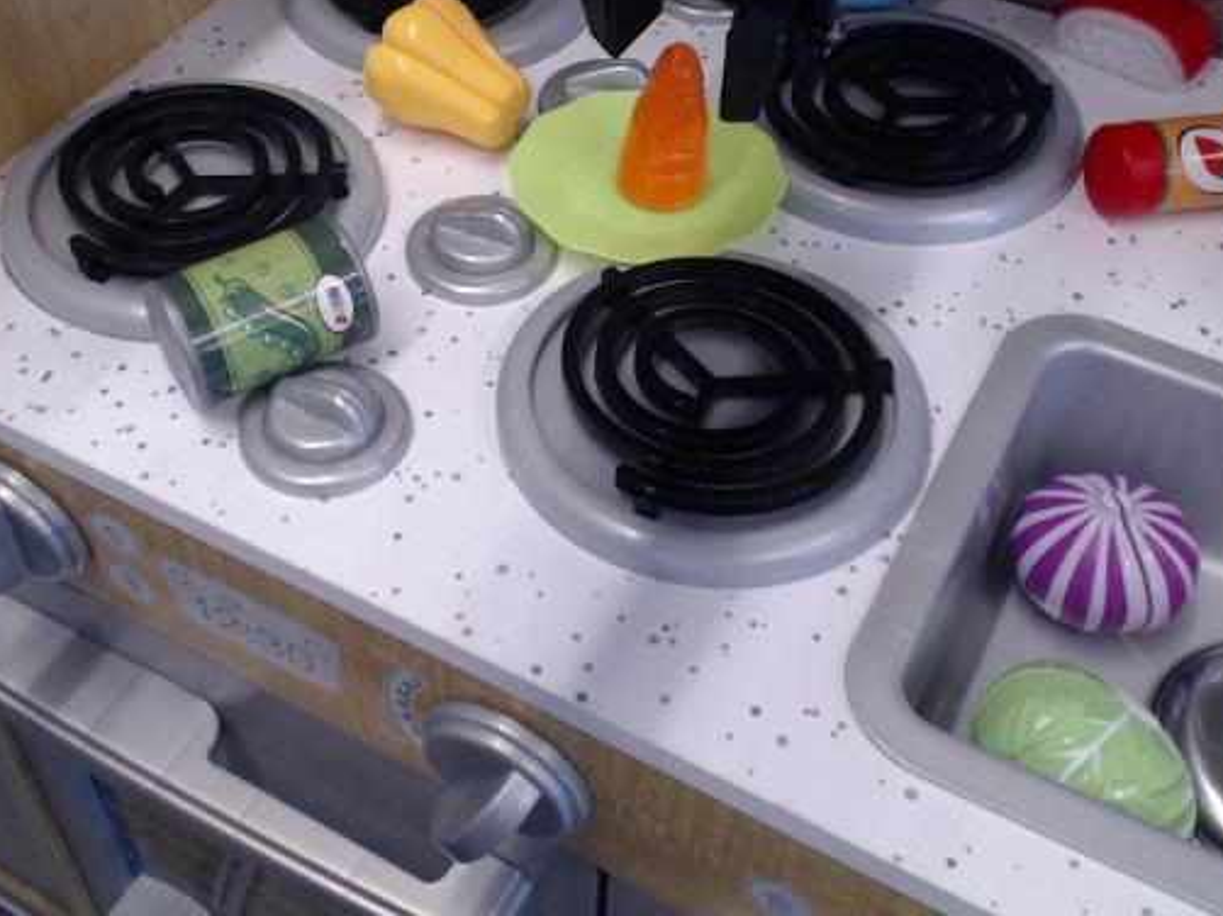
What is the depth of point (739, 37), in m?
0.426
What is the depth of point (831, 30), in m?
0.416
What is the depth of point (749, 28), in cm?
42.0
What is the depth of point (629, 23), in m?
0.481
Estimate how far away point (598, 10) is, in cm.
46.5
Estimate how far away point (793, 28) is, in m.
0.423
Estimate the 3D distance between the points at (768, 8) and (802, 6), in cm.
1.2
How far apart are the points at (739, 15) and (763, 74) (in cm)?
2.1
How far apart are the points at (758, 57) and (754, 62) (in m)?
0.003
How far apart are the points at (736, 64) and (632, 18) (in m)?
0.058
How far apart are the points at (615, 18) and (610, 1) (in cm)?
1.0
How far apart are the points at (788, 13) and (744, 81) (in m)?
0.029
